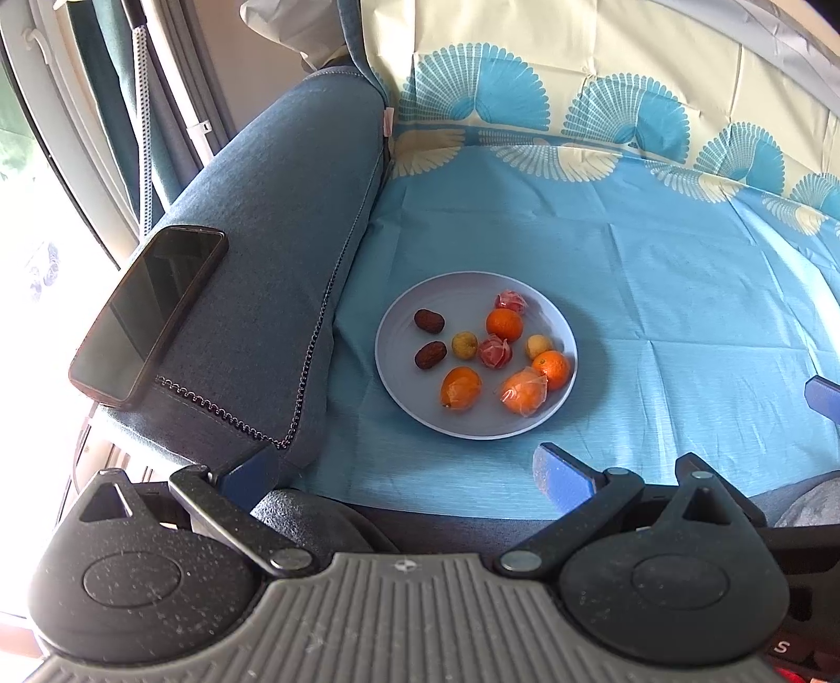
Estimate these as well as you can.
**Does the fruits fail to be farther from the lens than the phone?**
no

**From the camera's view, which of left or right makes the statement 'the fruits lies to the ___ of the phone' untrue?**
left

